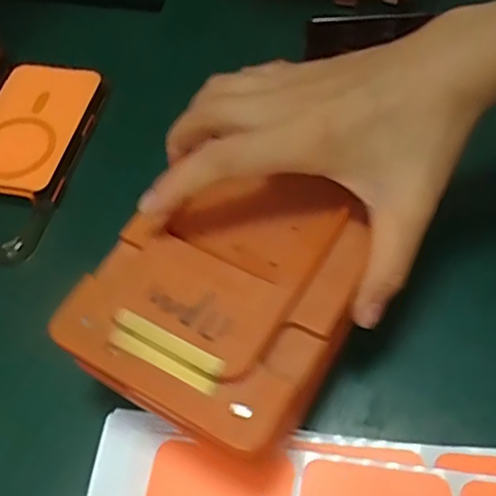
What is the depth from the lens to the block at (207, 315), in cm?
27.3
